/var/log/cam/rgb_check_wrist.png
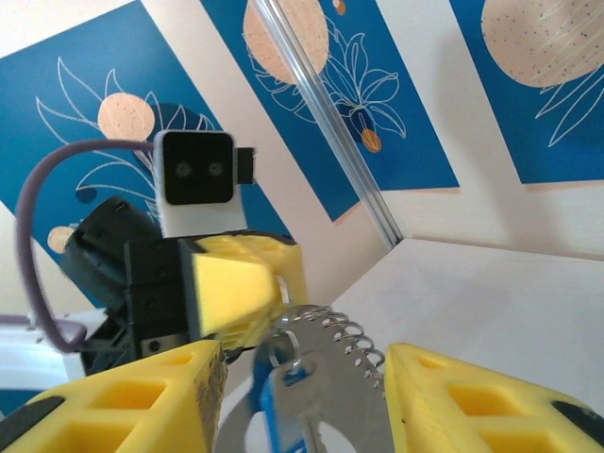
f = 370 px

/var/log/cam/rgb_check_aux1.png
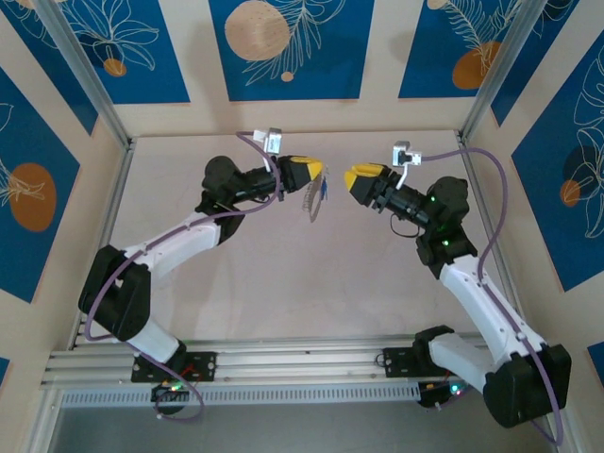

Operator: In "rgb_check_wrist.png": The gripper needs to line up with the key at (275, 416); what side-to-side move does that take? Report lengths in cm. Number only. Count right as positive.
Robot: -1.0
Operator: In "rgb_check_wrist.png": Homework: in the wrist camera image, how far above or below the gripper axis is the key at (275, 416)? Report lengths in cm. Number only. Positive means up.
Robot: -4.5
